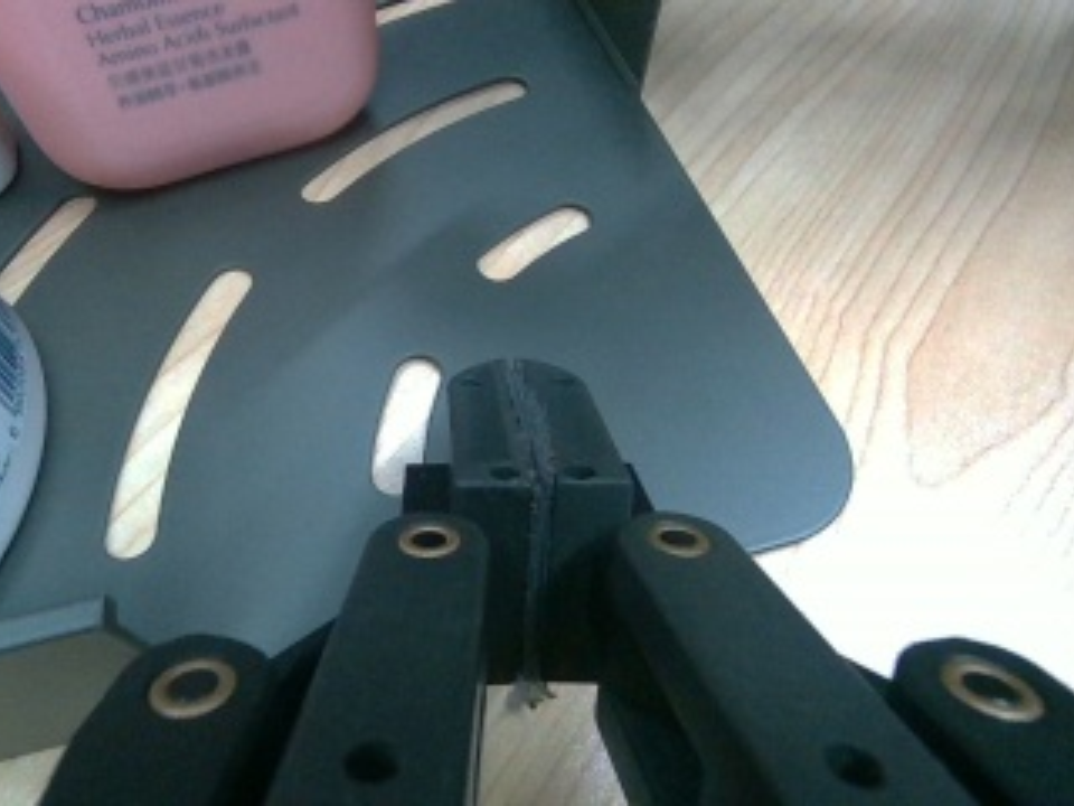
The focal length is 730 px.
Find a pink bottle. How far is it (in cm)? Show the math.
Position in the image: (162, 92)
Edge pixels: (8, 94), (367, 94)
Size in the image = 367 - 8 = 359 px
Actual size ≈ 6.5 cm
Distance from the camera = focal length · actual size / size in the image = 730 · 6.5 / 359 = 13.2 cm
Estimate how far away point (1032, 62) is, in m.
0.165
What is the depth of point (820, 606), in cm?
10.3
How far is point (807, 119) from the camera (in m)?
0.157
